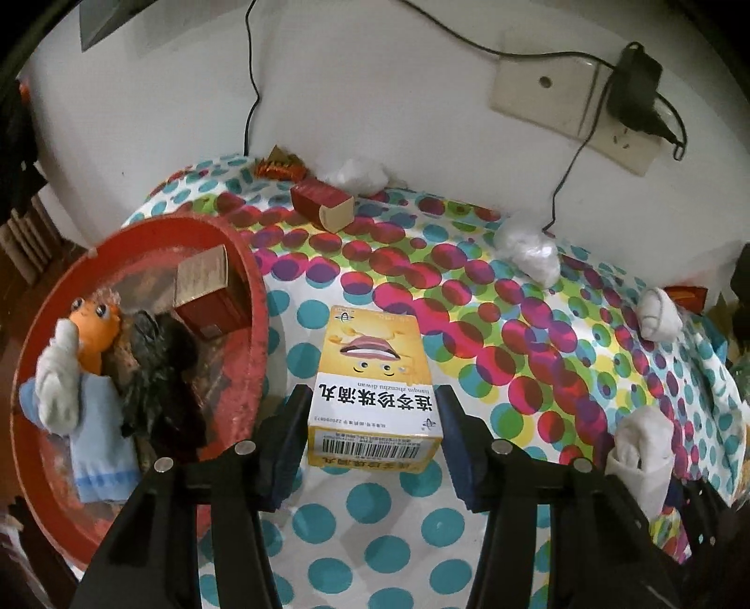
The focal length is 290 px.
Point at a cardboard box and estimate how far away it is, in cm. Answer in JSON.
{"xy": [373, 411], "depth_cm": 9.8}
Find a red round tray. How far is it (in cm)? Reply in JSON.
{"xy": [225, 358], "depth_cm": 18.3}
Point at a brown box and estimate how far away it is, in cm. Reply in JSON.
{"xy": [212, 299], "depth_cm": 16.3}
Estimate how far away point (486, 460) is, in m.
0.068
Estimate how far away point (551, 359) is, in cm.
18.7
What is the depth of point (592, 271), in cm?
24.2
